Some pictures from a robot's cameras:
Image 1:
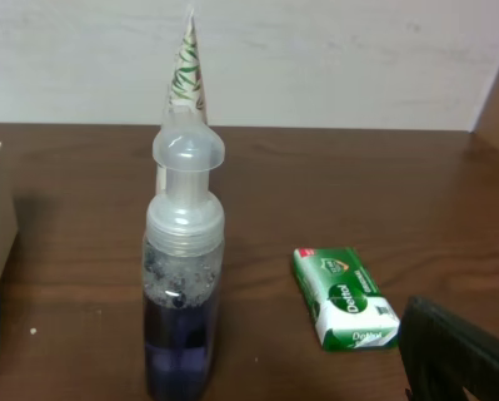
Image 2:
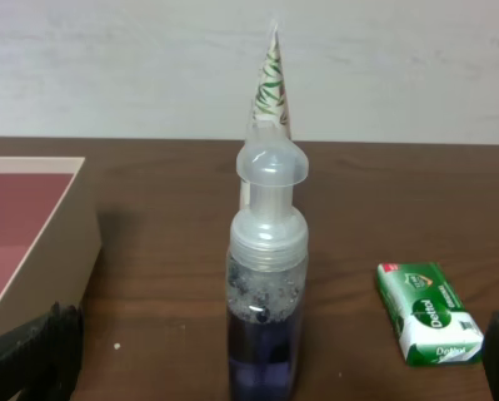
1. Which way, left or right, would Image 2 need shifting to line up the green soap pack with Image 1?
left
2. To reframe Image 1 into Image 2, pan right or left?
left
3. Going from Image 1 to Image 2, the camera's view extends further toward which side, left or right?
left
